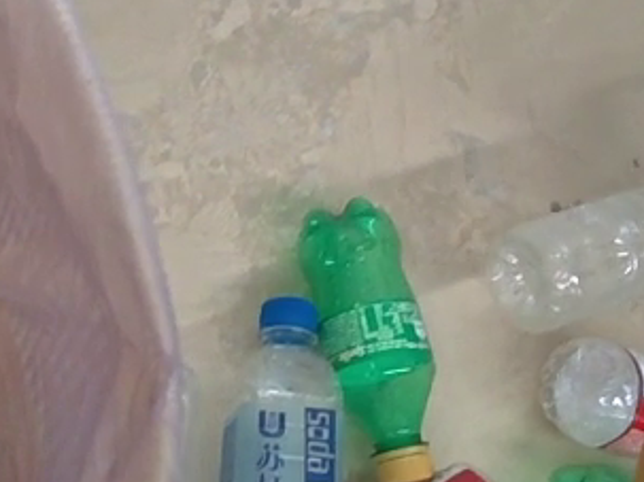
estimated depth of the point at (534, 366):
56.0 cm.
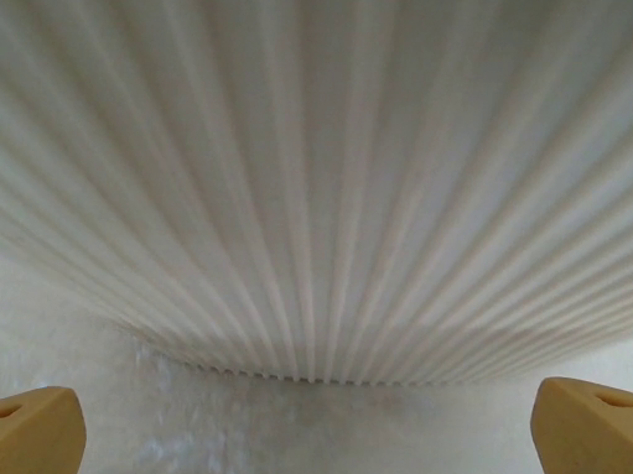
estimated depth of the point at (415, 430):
16.3 cm.
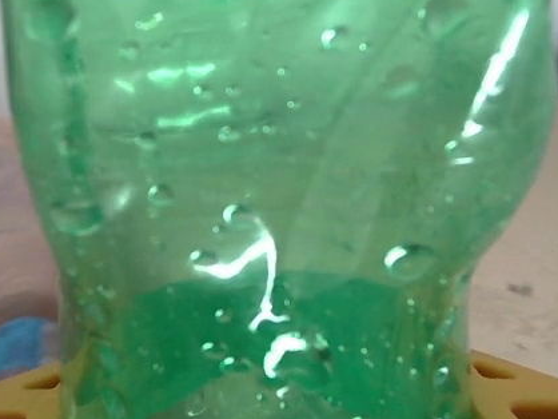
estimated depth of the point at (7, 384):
7.9 cm.
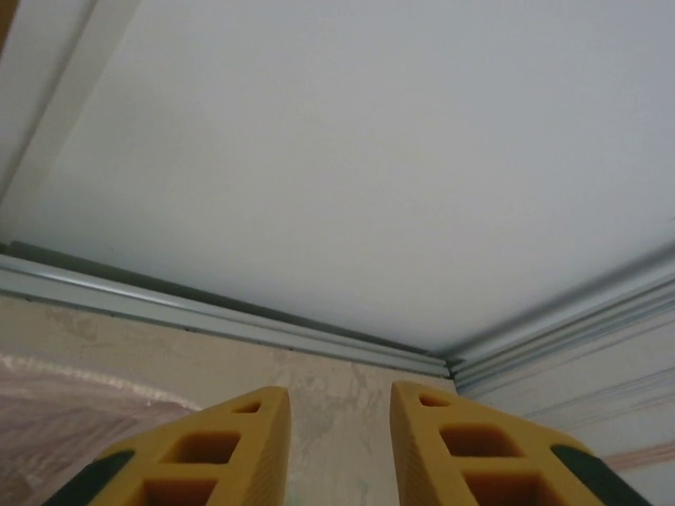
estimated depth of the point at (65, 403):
15.1 cm.
